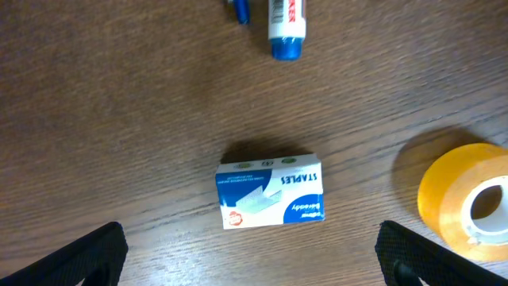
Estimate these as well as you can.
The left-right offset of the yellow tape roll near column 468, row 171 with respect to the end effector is 3.9 inches to the right.
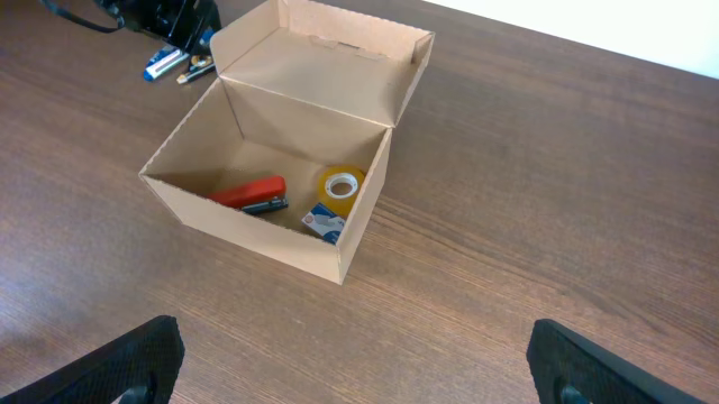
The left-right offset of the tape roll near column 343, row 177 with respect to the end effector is 0.7 inches to the left.
